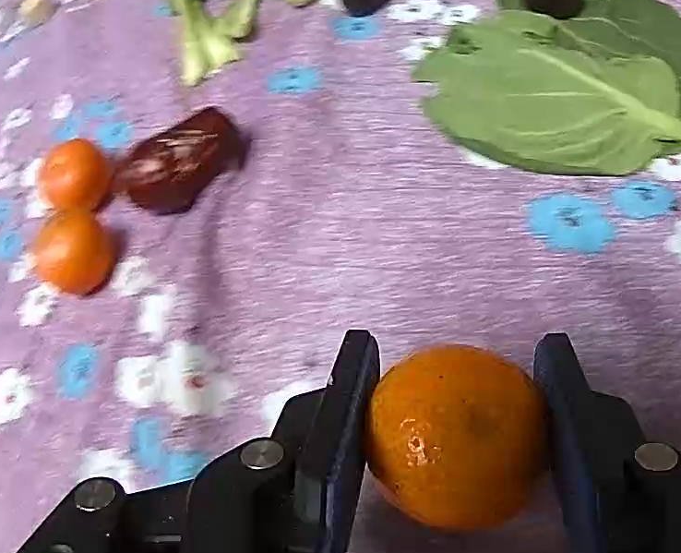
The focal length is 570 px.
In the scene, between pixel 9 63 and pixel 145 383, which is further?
pixel 9 63

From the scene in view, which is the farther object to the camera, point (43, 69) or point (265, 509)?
point (43, 69)

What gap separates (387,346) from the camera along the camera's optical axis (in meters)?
0.161

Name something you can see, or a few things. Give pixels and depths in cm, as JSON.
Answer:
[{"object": "large green leaf", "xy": [580, 94], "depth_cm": 17.8}, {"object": "orange", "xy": [458, 436], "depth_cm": 9.1}]

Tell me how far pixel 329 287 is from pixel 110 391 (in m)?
0.085

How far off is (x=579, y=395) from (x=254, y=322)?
112mm

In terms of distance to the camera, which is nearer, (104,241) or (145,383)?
(145,383)

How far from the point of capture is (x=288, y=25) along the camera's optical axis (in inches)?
10.57

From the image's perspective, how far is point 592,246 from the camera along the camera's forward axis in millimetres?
157

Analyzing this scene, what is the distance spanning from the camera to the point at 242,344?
175 mm

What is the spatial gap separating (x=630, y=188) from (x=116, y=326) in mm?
183

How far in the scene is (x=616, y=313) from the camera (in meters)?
0.144

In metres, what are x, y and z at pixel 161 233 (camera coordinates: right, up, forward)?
(-0.070, 0.015, 0.212)

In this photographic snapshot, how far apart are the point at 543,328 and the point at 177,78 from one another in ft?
0.717

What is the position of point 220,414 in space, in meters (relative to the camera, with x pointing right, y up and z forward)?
(-0.037, -0.041, 0.163)

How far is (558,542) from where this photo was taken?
11.9 cm

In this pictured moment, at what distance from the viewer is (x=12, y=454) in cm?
17.8

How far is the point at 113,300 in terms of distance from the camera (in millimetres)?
202
